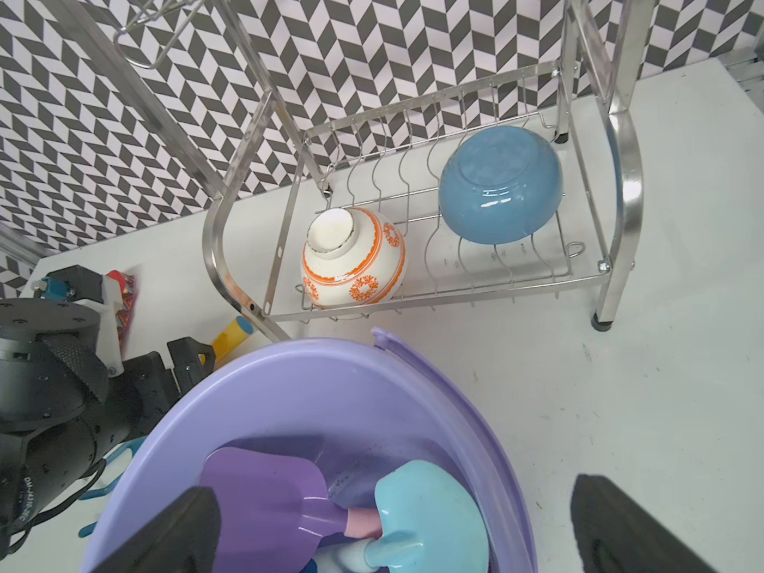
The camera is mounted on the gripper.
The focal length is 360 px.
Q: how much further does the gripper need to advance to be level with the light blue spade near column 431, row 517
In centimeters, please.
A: Roughly 6.5 centimeters ahead of the tips.
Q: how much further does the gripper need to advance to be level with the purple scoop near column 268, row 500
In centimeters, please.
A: Roughly 9.1 centimeters ahead of the tips.
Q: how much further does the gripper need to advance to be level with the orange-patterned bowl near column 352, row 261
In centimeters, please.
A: Roughly 23.3 centimeters ahead of the tips.
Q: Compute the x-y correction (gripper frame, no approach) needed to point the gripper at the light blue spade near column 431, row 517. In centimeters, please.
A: The sideways and vertical offset from the gripper's axis to the light blue spade near column 431, row 517 is 3.1 centimeters to the right and 10.7 centimeters down.
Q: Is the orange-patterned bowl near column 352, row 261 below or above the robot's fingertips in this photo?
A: In the photo, the orange-patterned bowl near column 352, row 261 is above the robot's fingertips.
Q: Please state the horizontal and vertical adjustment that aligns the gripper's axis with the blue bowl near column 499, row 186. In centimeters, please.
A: To center the blue bowl near column 499, row 186 on the tool axis, the gripper moves 10.4 centimeters to the right and 2.2 centimeters up.
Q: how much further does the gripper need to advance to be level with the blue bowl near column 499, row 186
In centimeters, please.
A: Roughly 25.0 centimeters ahead of the tips.
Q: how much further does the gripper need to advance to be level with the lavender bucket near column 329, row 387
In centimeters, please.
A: Roughly 11.3 centimeters ahead of the tips.
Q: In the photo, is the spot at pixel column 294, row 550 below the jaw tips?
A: Yes.
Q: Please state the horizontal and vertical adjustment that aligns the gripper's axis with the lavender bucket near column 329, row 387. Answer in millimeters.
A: The in-plane displacement from the gripper axis to the lavender bucket near column 329, row 387 amounts to 27 millimeters to the left and 64 millimeters down.
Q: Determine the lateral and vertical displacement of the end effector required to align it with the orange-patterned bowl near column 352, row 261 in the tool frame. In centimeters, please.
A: It's 1.9 centimeters to the left and 3.5 centimeters down.
